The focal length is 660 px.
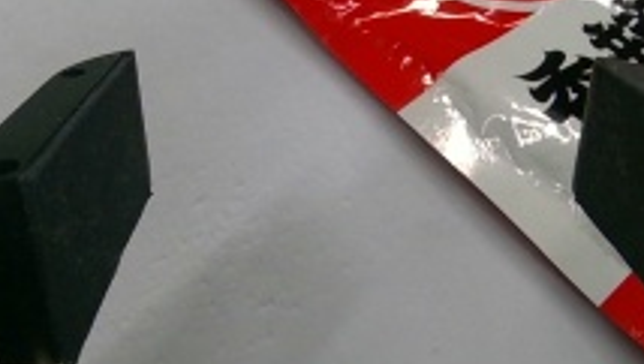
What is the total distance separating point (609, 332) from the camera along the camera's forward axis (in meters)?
0.137

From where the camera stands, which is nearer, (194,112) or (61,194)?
(61,194)

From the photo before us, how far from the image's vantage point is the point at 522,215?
0.465 ft

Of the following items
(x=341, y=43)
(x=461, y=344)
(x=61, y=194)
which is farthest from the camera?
(x=341, y=43)

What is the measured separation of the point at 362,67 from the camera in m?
0.156

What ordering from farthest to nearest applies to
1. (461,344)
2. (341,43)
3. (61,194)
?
(341,43), (461,344), (61,194)

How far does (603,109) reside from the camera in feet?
0.327

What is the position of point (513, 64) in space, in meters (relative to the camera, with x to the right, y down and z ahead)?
(0.046, -0.028, 0.155)

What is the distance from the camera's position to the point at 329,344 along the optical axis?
133 millimetres

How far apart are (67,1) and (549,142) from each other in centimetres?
12.4

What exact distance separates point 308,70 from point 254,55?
0.56 inches

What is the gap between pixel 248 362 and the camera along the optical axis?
0.131 metres

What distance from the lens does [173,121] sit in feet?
0.500

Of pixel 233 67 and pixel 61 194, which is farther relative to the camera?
pixel 233 67

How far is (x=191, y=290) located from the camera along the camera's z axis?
0.449ft

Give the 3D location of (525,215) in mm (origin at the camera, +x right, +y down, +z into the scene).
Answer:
(44, 7, 142)

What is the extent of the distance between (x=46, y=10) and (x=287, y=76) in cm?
6.5

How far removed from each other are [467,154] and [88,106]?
88mm

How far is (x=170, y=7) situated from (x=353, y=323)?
0.302ft

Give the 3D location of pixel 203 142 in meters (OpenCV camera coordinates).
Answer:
(-0.027, -0.009, 0.150)

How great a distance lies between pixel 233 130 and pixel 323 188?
25 millimetres

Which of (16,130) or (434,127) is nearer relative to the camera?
(16,130)

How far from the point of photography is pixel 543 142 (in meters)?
0.145
